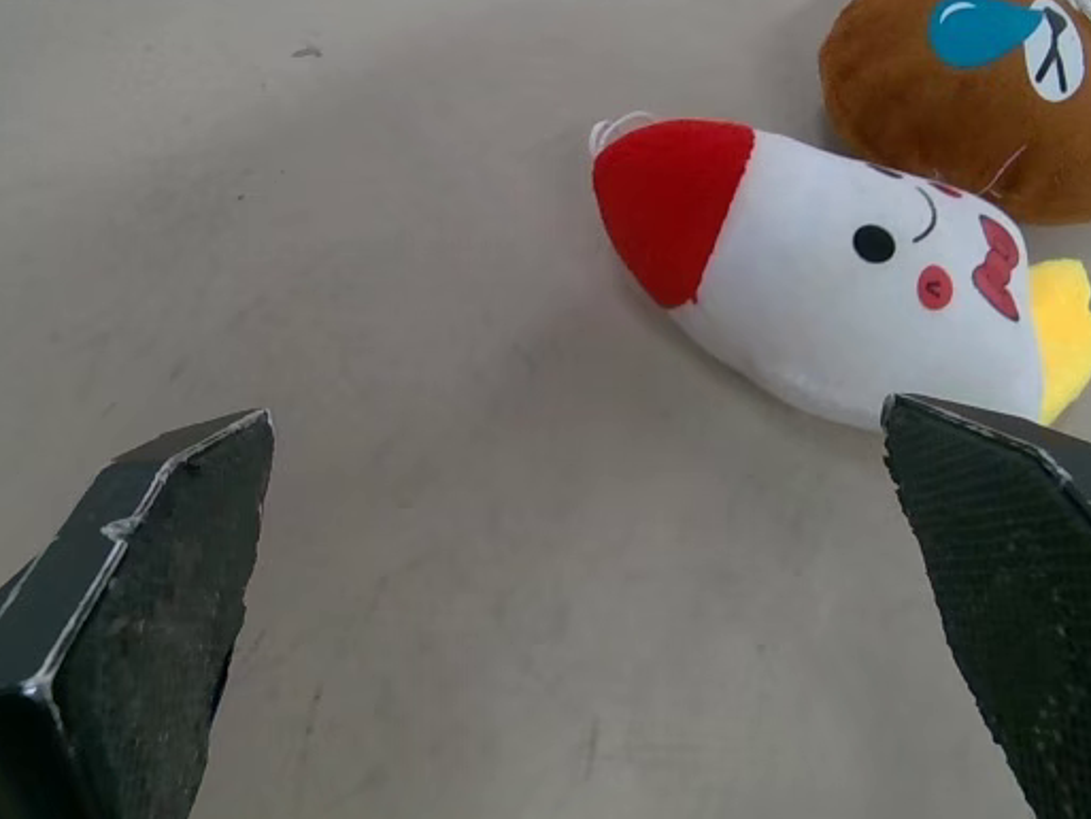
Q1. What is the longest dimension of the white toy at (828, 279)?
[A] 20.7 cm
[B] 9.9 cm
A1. B

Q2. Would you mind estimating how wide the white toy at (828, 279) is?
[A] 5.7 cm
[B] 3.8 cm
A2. A

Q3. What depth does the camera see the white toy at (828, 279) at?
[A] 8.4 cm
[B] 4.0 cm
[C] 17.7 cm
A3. C

